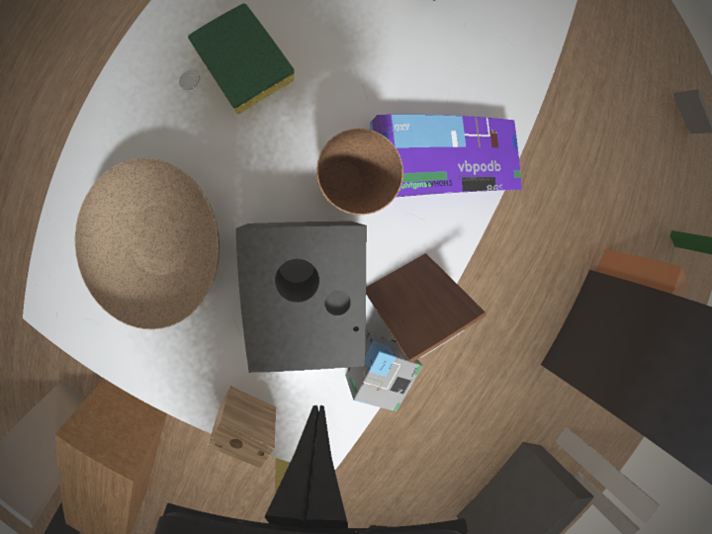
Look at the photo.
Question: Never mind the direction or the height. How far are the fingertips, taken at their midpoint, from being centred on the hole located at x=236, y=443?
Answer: Around 174 millimeters

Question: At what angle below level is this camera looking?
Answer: Around 74 deg

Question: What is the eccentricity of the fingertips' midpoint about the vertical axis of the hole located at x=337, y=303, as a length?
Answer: Around 29 millimeters

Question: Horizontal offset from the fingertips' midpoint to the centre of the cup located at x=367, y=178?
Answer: Around 120 millimeters

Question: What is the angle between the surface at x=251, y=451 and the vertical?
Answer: Around 89 deg

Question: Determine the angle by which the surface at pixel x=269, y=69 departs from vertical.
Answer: Around 90 deg

